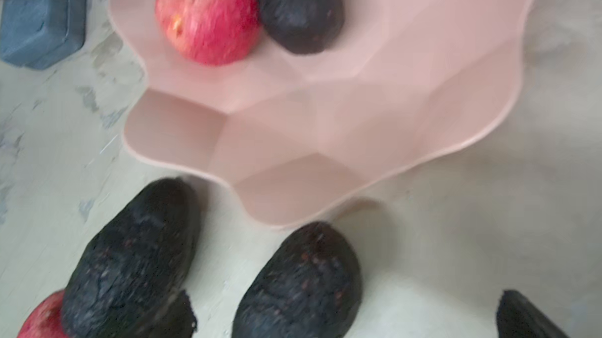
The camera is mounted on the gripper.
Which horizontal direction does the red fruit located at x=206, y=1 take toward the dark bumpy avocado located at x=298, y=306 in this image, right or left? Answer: right
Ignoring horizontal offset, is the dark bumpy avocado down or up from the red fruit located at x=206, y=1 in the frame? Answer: down
